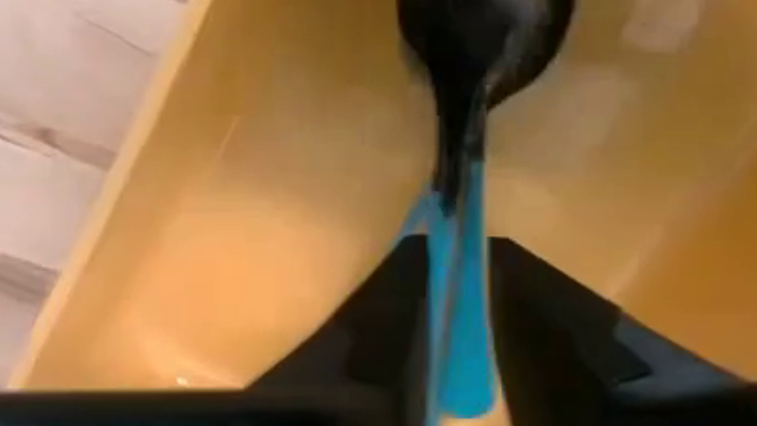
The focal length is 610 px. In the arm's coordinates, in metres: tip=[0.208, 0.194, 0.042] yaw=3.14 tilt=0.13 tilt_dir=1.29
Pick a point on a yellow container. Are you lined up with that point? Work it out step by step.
Yellow container: at (746, 163)
Going straight down, the gripper lands at: (455, 132)
Offset right in the picture ≈ 0.076 m
Offset up in the picture ≈ -0.009 m
Picture right, in the arm's axes = (cos(yaw), sin(yaw)) = (cos(3.14), sin(3.14)) = (-1.000, 0.002)
Picture up, in the arm's axes = (-sin(yaw), cos(yaw)) = (-0.002, -1.000)
Move = offset right · picture right + offset up · picture up = 0.076 · (-1.000, 0.002) + (-0.009) · (-0.002, -1.000) = (-0.076, 0.009) m
Goal = tip + move = (0.208, 0.194) + (-0.076, 0.009) = (0.132, 0.203) m
Length of the move = √((-0.076)² + 0.009²) = 0.077 m
Lined up (within 0.02 m)? 0.077 ≥ 0.02, so no
